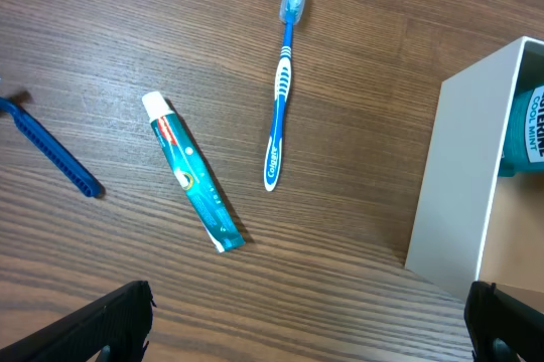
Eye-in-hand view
[request] If you want to line up with the blue-and-white toothbrush, is it a left or a right move?
[reply] left
[request] Determine if the end effector, advanced 300 mm along its pointing direction, would still be short of the teal toothpaste tube.
[reply] No
[request] Measure the sideways offset of the teal toothpaste tube from the jaws. Give it in mm. Number only. Use signs: + is right.
[reply] -100
[request] sideways offset the blue razor located at column 29, row 126 vs gripper
Give it in mm. Number only. Positive means right.
[reply] -224
